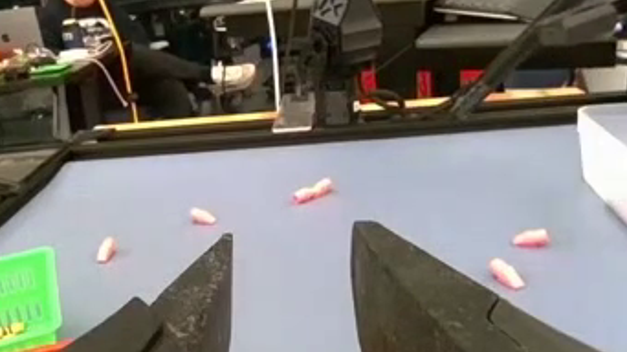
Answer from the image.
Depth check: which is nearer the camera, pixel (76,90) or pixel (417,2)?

Pixel (417,2).

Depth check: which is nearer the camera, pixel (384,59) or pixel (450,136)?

Pixel (450,136).

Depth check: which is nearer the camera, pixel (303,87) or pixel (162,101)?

Pixel (303,87).

